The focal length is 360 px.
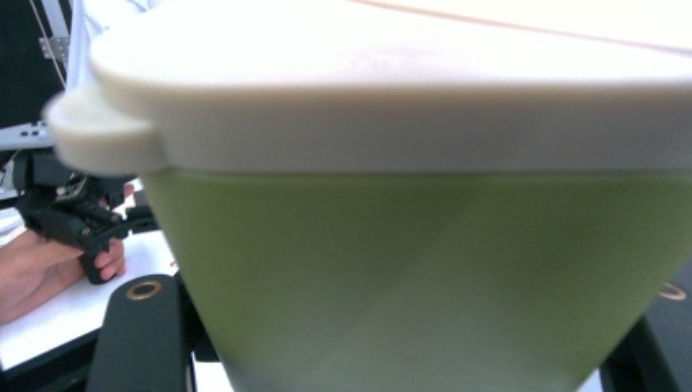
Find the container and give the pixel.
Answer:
(425, 270)

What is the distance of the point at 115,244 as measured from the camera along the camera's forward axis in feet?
1.131

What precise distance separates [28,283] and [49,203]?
0.071 m

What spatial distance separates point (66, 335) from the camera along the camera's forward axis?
30.7 centimetres

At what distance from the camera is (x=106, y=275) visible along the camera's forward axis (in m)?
0.350

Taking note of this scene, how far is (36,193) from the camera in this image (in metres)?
0.291

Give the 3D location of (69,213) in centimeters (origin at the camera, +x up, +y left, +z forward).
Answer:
(-1.5, 22.8, 29.0)

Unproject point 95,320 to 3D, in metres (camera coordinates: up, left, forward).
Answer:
(-0.115, 0.229, 0.322)

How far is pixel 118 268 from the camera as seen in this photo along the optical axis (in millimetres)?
359

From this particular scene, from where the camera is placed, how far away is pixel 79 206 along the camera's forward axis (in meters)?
0.293

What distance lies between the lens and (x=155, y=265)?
1.269 ft

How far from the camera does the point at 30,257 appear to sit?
28.8 cm
